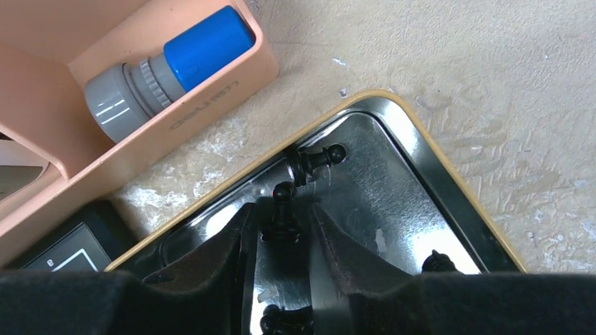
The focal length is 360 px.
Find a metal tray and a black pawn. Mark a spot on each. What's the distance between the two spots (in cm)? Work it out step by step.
Metal tray: pixel (391, 194), depth ≈ 14.8 cm
Black pawn: pixel (282, 230), depth ≈ 14.8 cm
Gap in the image plane ≈ 4.7 cm
Depth gap = 14.8 - 14.8 = 0.0 cm
Total distance = sqrt(gap in the image plane^2 + depth gap^2) = sqrt(4.7^2 + 0.0^2) = 4.7 cm
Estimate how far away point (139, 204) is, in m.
0.164
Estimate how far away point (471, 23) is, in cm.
14.5
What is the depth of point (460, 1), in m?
0.145
